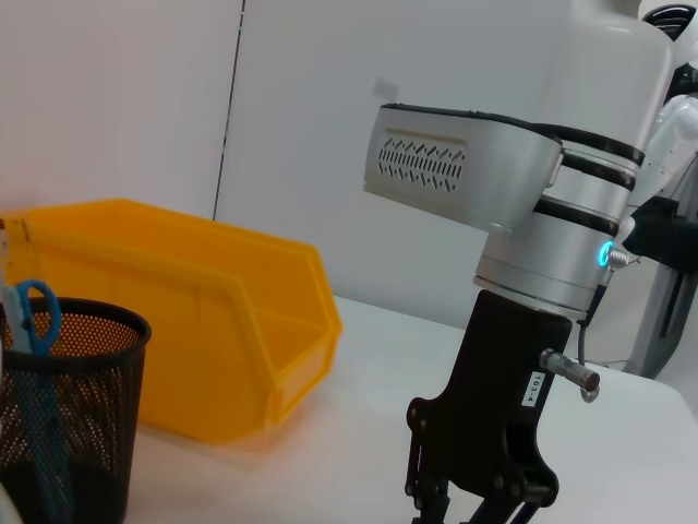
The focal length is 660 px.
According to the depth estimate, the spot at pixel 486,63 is 30.1 inches from the camera.
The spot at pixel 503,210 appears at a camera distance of 10.6 inches.
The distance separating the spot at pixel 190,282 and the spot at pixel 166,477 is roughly 4.5 inches.
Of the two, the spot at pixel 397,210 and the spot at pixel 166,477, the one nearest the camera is the spot at pixel 166,477.
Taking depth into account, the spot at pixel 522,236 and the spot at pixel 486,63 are 20.8 inches apart.
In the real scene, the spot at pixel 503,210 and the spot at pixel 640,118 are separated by 2.9 inches, point to point.
